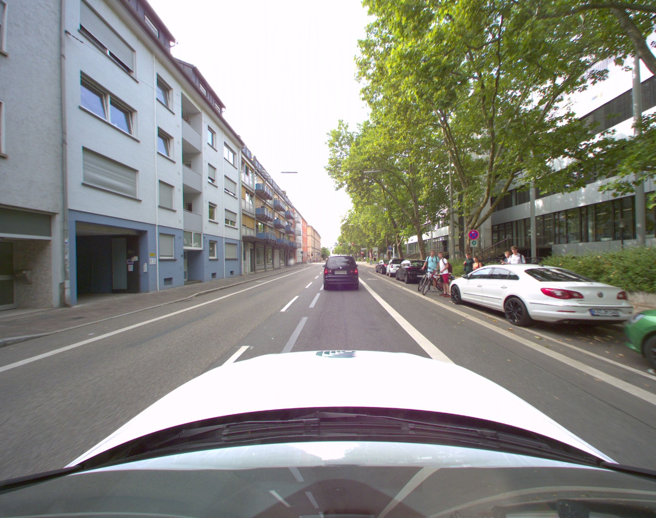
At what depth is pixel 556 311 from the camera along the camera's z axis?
4869 mm

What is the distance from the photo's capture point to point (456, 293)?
8486mm

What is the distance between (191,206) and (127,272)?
21.4ft

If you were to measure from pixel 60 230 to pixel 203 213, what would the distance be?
29.7ft

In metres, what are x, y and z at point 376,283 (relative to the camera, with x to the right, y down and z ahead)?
(2.79, 1.59, 15.51)

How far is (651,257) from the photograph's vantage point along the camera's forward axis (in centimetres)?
636

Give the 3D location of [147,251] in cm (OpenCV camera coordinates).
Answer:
(-906, -29, 1203)

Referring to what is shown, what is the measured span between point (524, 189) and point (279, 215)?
106 feet

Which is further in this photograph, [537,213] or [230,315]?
[537,213]

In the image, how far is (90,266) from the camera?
1206 centimetres

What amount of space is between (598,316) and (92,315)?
42.5 feet

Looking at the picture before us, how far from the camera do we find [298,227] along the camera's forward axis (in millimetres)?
57927

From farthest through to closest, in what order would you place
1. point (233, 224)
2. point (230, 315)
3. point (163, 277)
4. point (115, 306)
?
point (233, 224) > point (163, 277) > point (115, 306) > point (230, 315)

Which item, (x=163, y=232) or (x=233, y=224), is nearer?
(x=163, y=232)

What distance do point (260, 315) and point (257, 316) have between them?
0.33 feet

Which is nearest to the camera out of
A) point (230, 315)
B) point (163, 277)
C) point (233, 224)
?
point (230, 315)

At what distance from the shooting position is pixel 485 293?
6.78 m

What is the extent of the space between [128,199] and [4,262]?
430 cm

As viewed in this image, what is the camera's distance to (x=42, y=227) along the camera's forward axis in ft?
26.5

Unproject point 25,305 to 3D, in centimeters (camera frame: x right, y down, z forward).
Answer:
(-1025, 158, 820)

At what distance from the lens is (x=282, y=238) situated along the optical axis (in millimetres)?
42416

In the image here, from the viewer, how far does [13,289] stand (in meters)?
8.04
